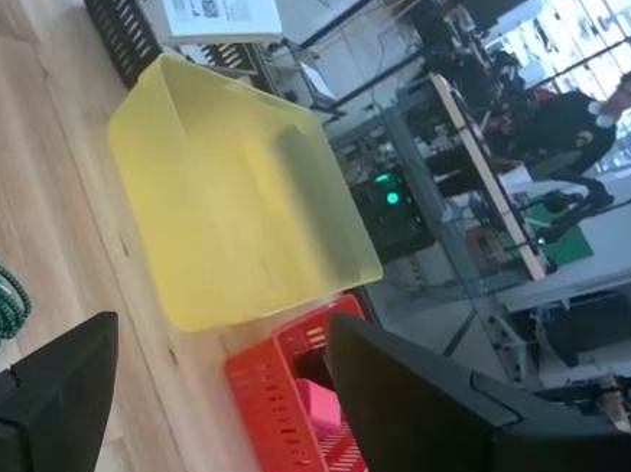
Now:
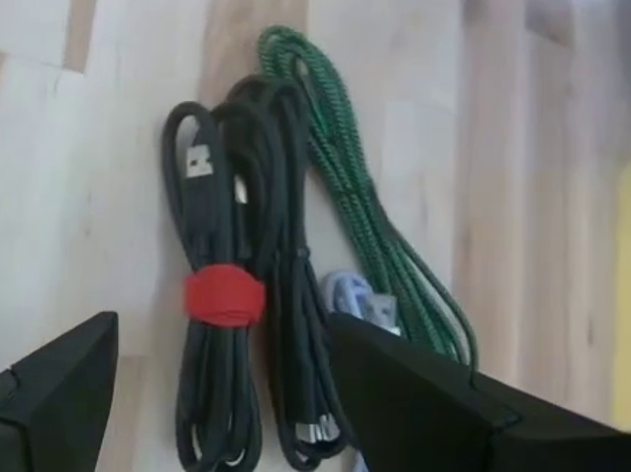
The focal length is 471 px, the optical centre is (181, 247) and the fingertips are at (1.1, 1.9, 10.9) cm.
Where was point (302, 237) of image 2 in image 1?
out of view
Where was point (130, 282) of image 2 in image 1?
out of view
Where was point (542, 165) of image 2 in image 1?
[41, 132]
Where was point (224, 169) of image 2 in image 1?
out of view
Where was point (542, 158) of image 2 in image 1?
[39, 127]
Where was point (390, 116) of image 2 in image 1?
out of view
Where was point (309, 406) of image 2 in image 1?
out of view
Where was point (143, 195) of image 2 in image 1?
out of view
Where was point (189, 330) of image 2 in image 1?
out of view
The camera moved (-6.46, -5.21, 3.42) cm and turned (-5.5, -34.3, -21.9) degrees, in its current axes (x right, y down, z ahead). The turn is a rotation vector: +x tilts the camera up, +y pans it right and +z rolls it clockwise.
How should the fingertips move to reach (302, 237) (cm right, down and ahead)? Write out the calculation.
Same point in image 1: out of view, so can't triangulate
Estimated depth ≈ 17.6 cm
Right of the camera = (x - centre x) × depth / focal length = (302 - 181) × 17.6 / 471 = 4.5 cm
Down from the camera = (y - centre y) × depth / focal length = (237 - 247) × 17.6 / 471 = -0.4 cm
From the fingertips = (right, down, depth) - fingertips = (4.5, -0.4, 17.6) - (1.1, 1.9, 10.9) = (3.4, -2.3, 6.7) cm
Would closing now pinch that exact spot? no
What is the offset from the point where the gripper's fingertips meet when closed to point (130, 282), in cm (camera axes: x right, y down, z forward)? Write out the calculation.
Same point in image 1: out of view, so can't triangulate
Estimated depth ≈ 17.1 cm
Right of the camera = (x - centre x) × depth / focal length = (130 - 181) × 17.1 / 471 = -1.9 cm
Down from the camera = (y - centre y) × depth / focal length = (282 - 247) × 17.1 / 471 = 1.3 cm
From the fingertips = (right, down, depth) - fingertips = (-1.9, 1.3, 17.1) - (1.1, 1.9, 10.9) = (-3.0, -0.6, 6.2) cm
Would closing now pinch that exact spot? no
